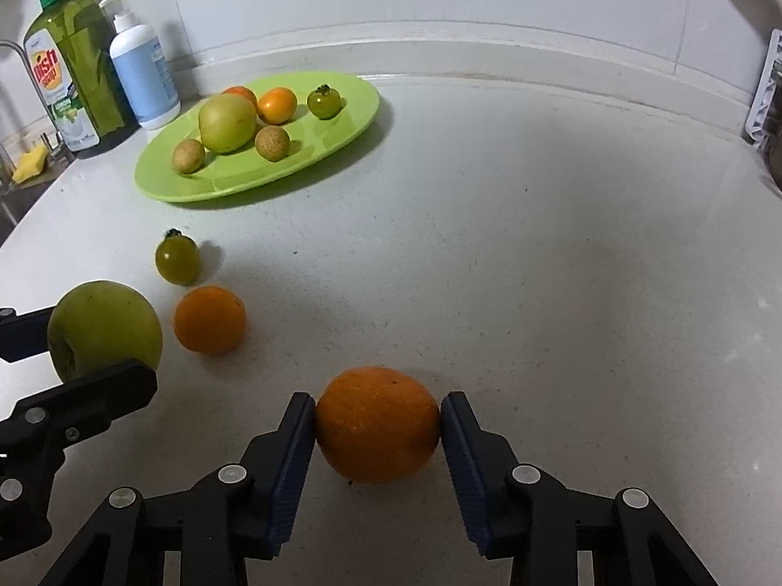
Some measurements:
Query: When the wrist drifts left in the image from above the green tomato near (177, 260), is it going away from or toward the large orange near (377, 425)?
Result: Away from.
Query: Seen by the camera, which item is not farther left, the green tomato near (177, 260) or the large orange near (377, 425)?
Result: The large orange.
